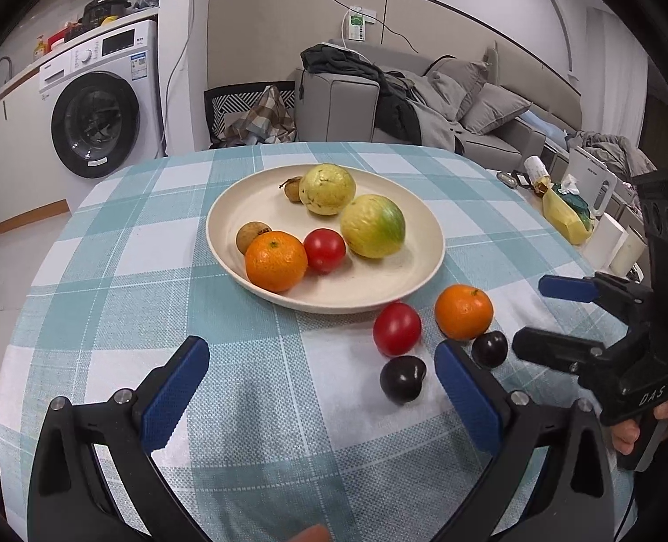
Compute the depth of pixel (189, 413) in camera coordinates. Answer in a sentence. The z-distance from the camera to pixel (189, 413) is 0.117 metres.
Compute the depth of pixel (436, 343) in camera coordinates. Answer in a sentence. The z-distance from the camera to pixel (436, 343) is 0.169 metres.
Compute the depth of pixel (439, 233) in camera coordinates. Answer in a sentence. The z-distance from the camera to pixel (439, 233) is 0.215 metres.
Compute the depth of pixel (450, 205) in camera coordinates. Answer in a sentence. The z-distance from the camera to pixel (450, 205) is 0.312 metres.
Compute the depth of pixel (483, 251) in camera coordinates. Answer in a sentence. The z-distance from the camera to pixel (483, 251) is 0.250 metres.
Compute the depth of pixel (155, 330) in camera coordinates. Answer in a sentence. The z-distance from the camera to pixel (155, 330) is 0.148 metres.
